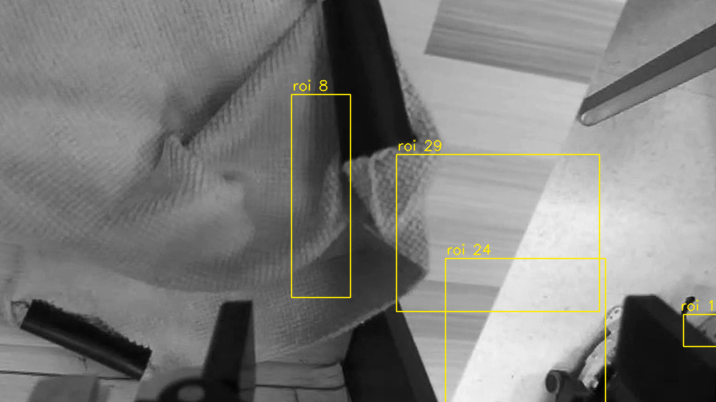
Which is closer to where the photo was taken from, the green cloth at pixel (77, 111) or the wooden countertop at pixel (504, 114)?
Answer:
green cloth
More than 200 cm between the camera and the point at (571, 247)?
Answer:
no
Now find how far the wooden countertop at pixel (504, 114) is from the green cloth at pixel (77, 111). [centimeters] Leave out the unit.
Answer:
14.9
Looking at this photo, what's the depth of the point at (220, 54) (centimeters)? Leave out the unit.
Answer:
21.4
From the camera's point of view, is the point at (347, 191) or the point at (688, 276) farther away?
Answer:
point at (688, 276)
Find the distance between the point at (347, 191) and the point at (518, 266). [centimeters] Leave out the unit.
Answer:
87.5
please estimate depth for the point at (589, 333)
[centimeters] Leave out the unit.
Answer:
115.3
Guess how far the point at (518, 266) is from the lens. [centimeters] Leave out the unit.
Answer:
105.5
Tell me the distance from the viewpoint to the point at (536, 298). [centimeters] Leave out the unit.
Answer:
109.4
